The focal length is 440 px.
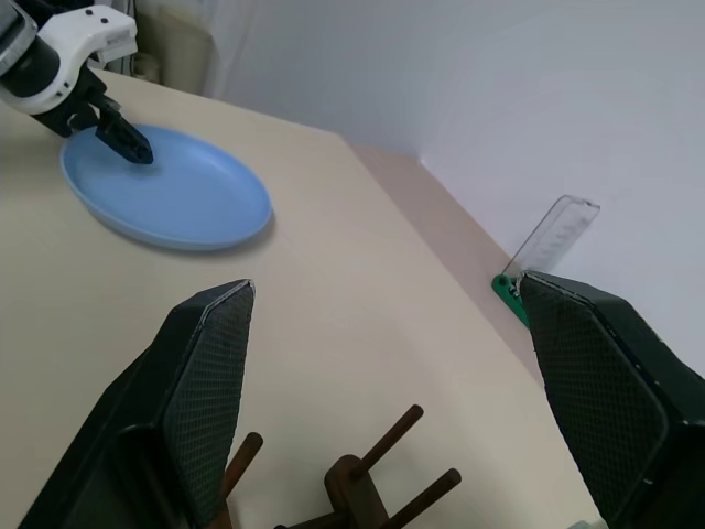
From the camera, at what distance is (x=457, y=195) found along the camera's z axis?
80.1 cm

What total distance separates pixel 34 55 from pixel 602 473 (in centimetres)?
40.6

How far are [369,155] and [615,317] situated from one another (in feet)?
2.460

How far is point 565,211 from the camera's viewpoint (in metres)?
0.603

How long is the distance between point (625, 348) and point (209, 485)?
70mm

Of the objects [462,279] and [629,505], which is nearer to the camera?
[629,505]

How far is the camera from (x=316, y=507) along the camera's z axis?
26.5 centimetres

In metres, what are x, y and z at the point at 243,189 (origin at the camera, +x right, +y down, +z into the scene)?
(-0.117, -0.085, 0.480)

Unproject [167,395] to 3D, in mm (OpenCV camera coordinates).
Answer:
(-25, 18, 60)

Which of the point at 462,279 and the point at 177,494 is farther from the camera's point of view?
the point at 462,279

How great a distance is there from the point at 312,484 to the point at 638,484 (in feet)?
0.803

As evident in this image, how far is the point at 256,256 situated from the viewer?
0.422 meters

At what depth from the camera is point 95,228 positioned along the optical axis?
1.159 feet

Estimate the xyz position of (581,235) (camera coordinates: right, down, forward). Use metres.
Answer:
(0.340, -0.045, 0.636)

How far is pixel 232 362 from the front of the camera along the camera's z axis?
8.6 cm

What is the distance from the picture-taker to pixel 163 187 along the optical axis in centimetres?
42.6

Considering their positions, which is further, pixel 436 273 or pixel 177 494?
pixel 436 273

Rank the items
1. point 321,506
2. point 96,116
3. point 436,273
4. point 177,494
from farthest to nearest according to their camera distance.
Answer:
point 436,273 > point 96,116 > point 321,506 > point 177,494

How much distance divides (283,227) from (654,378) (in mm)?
443

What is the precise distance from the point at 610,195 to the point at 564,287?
24.39 inches

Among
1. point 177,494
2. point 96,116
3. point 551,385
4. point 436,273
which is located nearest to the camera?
point 177,494

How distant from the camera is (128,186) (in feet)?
1.316

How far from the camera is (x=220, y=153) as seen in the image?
49.2 cm
